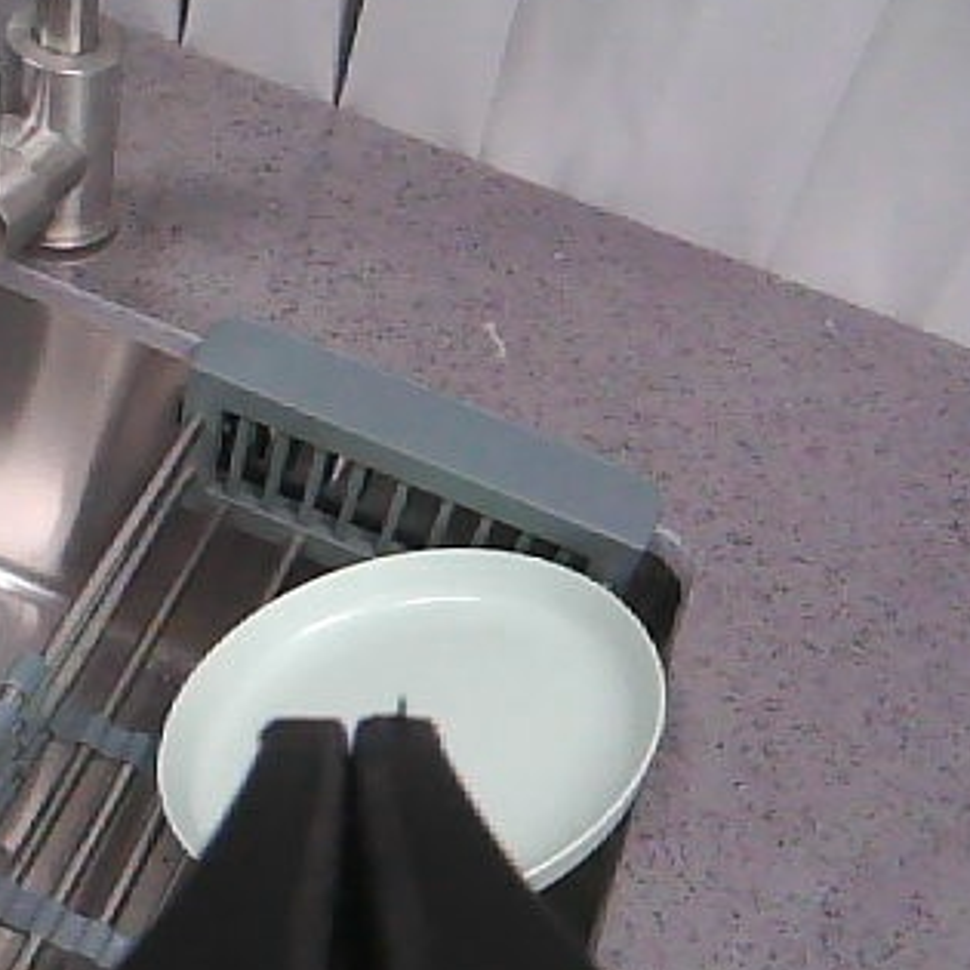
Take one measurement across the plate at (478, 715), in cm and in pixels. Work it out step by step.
True span ≈ 17.9 cm
Edges: (184, 686), (656, 733)
Apparent span = √((656 − 184)² + (733 − 686)²) = 474 px
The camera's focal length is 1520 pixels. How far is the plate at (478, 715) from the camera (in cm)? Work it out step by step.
Depth = focal length × true span ÷ apparent span = 1520 × 17.9 ÷ 474 = 57.4 cm
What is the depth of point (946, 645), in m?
0.575
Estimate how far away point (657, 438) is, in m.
0.619
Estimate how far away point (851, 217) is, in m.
0.670
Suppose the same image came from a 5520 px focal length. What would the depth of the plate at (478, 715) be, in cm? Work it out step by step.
Depth = focal length × true span ÷ apparent span = 5520 × 17.9 ÷ 474 = 208.5 cm
